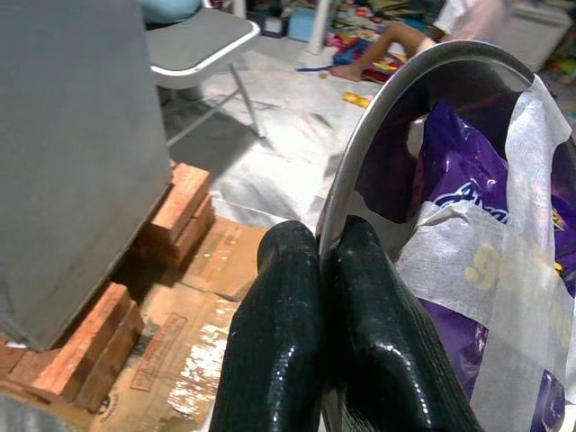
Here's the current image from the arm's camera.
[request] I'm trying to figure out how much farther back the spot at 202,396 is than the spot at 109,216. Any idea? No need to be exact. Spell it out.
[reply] One hundred twenty-one millimetres.
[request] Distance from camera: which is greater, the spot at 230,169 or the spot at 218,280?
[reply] The spot at 230,169.
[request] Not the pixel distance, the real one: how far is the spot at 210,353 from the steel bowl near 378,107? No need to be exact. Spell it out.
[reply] Eight hundred twelve millimetres.
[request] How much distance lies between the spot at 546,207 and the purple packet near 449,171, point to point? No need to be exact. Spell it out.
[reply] Thirty-six millimetres.
